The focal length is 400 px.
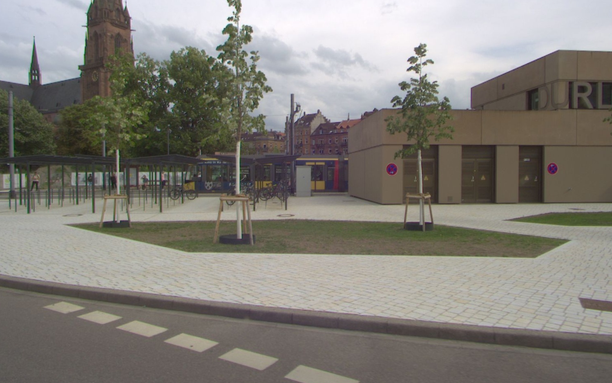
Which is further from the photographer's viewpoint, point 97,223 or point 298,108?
point 298,108

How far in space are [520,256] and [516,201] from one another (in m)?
13.5

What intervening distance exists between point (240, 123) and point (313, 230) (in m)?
5.01

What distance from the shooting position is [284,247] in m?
9.23

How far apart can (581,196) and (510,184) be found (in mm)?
3853

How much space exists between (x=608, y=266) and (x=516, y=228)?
5.60 meters

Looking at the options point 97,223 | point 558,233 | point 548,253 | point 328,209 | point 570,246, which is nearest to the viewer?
point 548,253

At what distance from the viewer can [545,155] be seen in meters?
20.3

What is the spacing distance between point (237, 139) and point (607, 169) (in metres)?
20.2

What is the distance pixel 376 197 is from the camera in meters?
20.9

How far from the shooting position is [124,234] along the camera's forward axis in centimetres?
1150

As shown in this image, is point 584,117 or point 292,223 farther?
point 584,117

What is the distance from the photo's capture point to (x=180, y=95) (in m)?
59.5

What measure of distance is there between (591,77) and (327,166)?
18.0 meters

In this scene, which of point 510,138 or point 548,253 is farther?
point 510,138

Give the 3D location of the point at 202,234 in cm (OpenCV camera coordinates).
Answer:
(-327, 128, 1269)

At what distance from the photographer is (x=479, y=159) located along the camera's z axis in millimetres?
20335

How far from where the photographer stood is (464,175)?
66.7 feet

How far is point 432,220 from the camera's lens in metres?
15.1

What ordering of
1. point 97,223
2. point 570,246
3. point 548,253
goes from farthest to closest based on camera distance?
point 97,223
point 570,246
point 548,253

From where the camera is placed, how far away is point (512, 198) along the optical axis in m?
20.2

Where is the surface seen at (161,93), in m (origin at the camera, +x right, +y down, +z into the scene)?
(-21.52, -13.96, 59.19)

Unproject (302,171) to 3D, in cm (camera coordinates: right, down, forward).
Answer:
(-25, -132, 2782)
